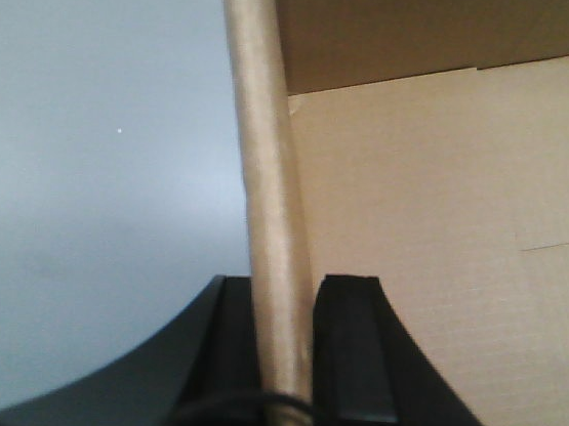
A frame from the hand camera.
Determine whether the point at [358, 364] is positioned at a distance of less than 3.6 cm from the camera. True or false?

False.

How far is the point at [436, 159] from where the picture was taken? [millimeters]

312 mm.

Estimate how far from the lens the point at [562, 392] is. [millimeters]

283 mm.

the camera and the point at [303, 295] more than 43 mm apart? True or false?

True.

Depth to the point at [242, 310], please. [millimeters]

96 mm.

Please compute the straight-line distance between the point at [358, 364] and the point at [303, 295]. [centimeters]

1.6 cm.

